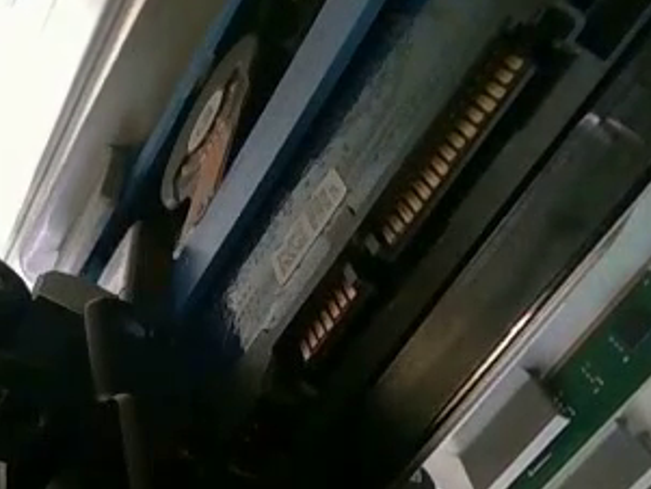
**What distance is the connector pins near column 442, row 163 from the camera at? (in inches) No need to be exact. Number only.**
4

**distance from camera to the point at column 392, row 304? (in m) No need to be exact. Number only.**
0.11

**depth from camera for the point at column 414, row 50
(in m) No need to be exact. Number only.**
0.11

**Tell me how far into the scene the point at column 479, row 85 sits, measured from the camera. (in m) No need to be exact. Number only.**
0.10

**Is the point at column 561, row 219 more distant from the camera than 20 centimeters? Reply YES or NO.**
NO

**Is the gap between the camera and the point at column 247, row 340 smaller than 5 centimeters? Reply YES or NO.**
NO

